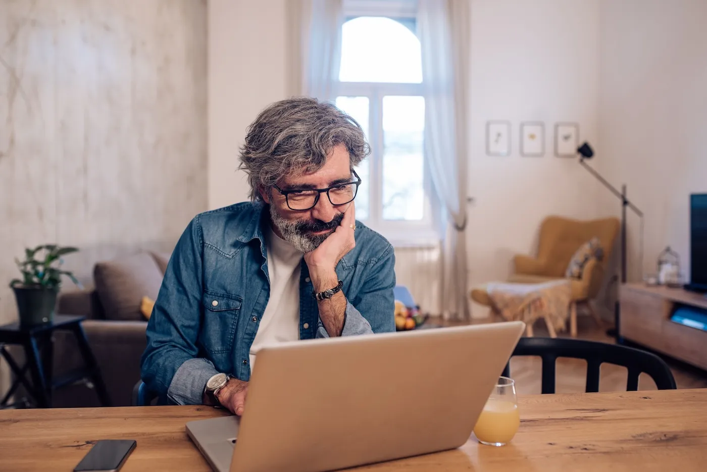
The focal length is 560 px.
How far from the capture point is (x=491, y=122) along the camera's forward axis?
5492 mm

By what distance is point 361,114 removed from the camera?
5594 mm

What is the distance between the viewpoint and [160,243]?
4.04m

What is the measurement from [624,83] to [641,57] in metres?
0.31

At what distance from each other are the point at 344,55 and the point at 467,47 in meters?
1.20

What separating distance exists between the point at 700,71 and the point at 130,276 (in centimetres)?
404

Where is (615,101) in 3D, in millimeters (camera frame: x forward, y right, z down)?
(5211, 2439, -1249)

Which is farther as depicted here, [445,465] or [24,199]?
[24,199]

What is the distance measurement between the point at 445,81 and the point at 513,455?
5005 millimetres

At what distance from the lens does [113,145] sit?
10.9 ft

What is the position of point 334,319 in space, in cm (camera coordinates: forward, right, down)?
(117, -4, 18)

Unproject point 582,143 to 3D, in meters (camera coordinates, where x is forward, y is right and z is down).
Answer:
(5.54, 2.26, -0.91)

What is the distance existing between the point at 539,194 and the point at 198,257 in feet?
16.0

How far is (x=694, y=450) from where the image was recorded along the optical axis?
0.81m

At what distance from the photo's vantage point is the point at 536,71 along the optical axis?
5.50m

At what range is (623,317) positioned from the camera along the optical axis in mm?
4133

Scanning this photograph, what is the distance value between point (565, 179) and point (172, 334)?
5.09 metres

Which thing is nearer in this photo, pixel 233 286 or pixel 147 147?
pixel 233 286

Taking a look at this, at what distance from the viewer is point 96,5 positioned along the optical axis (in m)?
3.13

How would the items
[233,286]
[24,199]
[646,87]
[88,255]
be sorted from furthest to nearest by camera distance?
[646,87] → [88,255] → [24,199] → [233,286]

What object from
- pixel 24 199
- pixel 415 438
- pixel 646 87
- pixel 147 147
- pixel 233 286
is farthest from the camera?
pixel 646 87

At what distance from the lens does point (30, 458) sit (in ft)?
2.45
